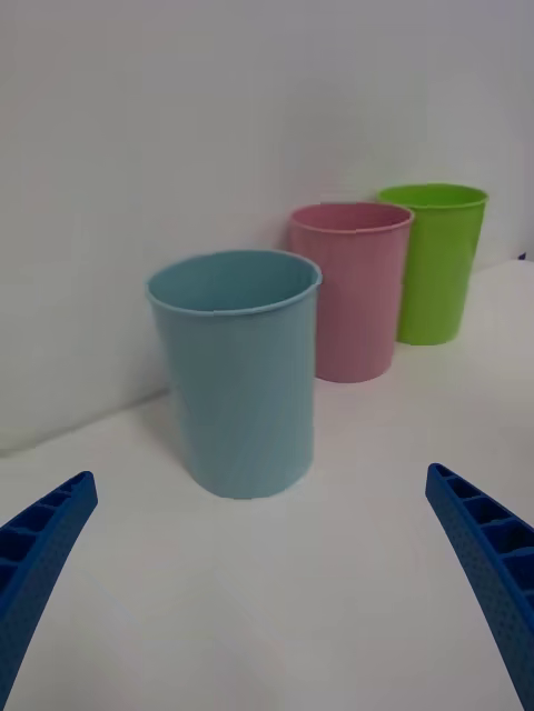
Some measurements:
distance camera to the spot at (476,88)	73 cm
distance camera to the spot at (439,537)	41 cm
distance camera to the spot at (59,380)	55 cm
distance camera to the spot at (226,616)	36 cm
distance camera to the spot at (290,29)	53 cm
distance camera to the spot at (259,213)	61 cm
